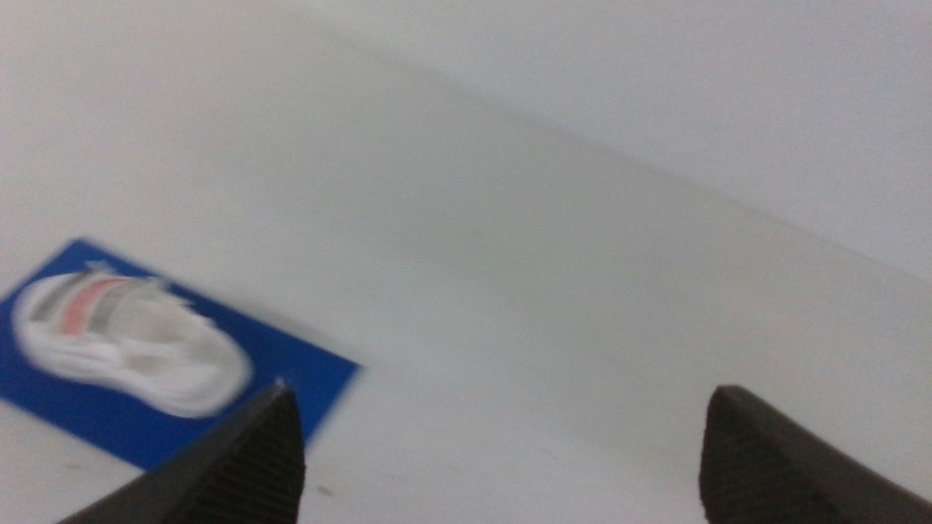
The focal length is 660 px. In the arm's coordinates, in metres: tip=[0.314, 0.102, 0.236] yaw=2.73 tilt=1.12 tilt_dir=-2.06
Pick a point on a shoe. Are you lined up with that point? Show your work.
Shoe: pixel (124, 347)
Spot straight below the gripper: below the image
Error right in the image ≈ -0.147 m
Error up in the image ≈ 0.131 m
Image right, in the arm's axes = (cos(yaw), sin(yaw)) = (cos(2.73), sin(2.73)) = (-0.916, 0.400)
Image up, in the arm's axes = (-sin(yaw), cos(yaw)) = (-0.400, -0.916)
Move = error right × image right + error up × image up = -0.147 × (-0.916, 0.400) + 0.131 × (-0.400, -0.916) = (0.082, -0.179) m
Target = tip + move = (0.314, 0.102) + (0.082, -0.179) = (0.396, -0.077) m
Length of the move = √(0.082² + (-0.179)²) = 0.197 m
Lined up (within 0.02 m)? 0.197 ≥ 0.02, so no
